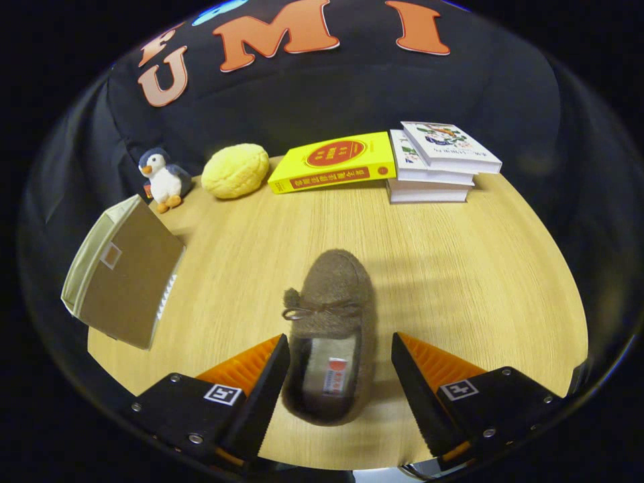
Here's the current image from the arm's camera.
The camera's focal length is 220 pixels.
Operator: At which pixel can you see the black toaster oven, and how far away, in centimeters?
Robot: I don't see the black toaster oven anywhere in the frame.
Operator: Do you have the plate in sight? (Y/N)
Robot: N.
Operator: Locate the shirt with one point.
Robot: I'd need a view that shows the shirt, and this one doesn't.
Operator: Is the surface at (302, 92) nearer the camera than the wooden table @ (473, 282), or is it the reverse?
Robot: The wooden table @ (473, 282).
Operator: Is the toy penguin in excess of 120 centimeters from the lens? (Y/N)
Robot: N.
